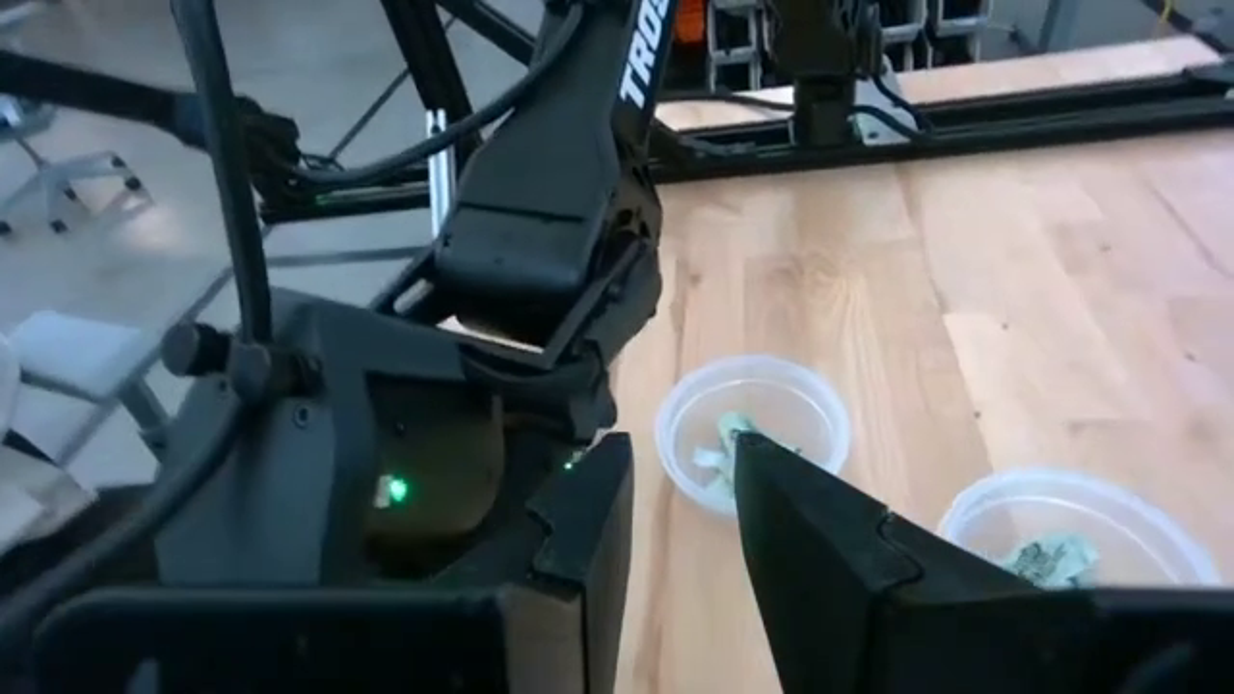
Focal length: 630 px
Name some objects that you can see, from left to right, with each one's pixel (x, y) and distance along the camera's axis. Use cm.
1. clear plastic bowl: [787, 401]; 38.4 cm
2. crumpled green paper: [1051, 561]; 29.2 cm
3. clear plastic bowl: [1136, 544]; 28.3 cm

